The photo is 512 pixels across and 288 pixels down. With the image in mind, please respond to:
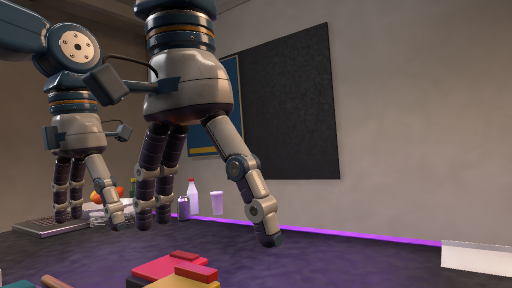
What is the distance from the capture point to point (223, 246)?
3.363ft

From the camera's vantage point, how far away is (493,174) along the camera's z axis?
8.230ft

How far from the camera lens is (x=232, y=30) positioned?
4.206 meters

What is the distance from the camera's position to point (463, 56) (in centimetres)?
261.4

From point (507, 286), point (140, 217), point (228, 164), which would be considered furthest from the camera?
point (507, 286)

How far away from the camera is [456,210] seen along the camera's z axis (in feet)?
8.762

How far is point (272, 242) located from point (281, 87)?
3.597 m

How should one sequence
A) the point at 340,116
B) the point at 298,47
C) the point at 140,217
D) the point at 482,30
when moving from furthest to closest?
the point at 298,47
the point at 340,116
the point at 482,30
the point at 140,217

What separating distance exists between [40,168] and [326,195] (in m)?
3.832

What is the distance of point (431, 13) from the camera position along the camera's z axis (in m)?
2.751

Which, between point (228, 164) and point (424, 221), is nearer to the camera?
point (228, 164)

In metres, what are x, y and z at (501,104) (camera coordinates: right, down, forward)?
(2.065, -0.332, 2.467)

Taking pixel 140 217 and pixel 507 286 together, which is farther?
pixel 507 286

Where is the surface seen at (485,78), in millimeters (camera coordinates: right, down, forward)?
(1977, -564, 2526)

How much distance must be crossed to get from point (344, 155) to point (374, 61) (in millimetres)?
1043

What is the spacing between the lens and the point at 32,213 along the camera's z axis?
3910 mm

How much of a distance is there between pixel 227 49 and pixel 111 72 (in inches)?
168.81

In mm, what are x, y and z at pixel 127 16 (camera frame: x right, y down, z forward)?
(-1786, -1772, 4076)

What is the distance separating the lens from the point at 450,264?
0.730m

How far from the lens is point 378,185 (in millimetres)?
3068

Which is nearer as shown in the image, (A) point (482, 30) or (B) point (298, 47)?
(A) point (482, 30)

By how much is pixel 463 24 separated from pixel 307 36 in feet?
5.004

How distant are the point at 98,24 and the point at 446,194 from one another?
17.717 feet
